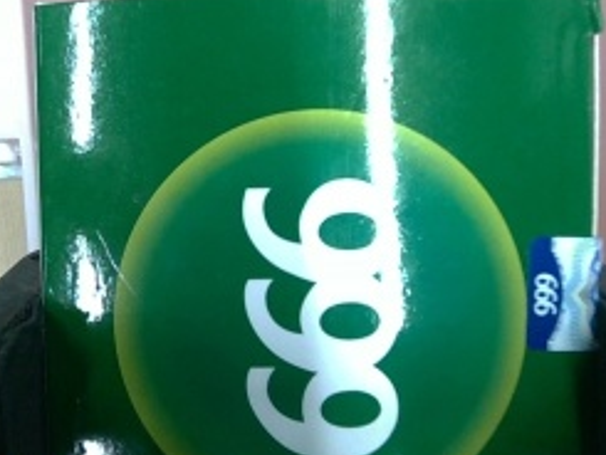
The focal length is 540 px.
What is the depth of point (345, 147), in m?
0.068
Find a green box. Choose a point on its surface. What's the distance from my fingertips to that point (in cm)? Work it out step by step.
Where the fingertips would meet: pixel (296, 265), depth ≈ 11.2 cm
Green box: pixel (317, 147), depth ≈ 6.8 cm
Forward = object depth - fingertip depth = 6.8 - 11.2 = -4.4 cm
Right of the fingertips ≈ -0.1 cm
Down from the fingertips ≈ -1.8 cm
Total distance = √(forward² + right² + down²) = √((-4.4)² + (-0.1)² + (-1.8)²) = 4.8 cm
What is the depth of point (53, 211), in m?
0.071
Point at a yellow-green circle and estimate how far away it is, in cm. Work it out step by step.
Position in the image: (394, 144)
Edges: (115, 317), (523, 317)
Size in pixels = 523 - 115 = 408 px
Actual size ≈ 5.5 cm
Distance = focal length · actual size / size in pixels = 540 · 5.5 / 408 = 7.3 cm
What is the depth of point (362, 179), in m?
0.069
